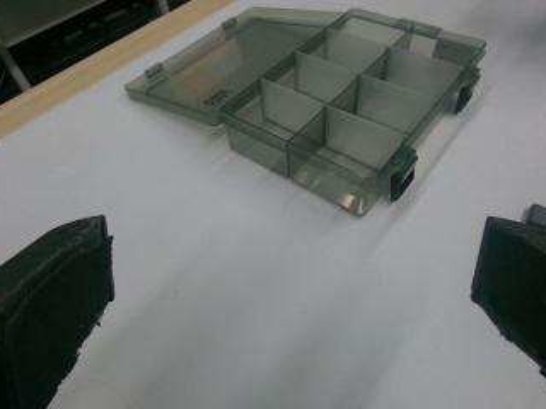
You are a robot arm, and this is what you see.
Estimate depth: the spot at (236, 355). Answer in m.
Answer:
0.210
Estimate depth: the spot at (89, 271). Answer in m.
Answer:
0.074
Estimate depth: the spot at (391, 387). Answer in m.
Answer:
0.197
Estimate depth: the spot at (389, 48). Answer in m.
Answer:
0.319
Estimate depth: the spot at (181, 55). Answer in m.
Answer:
0.404
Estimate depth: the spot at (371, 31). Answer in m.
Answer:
0.368
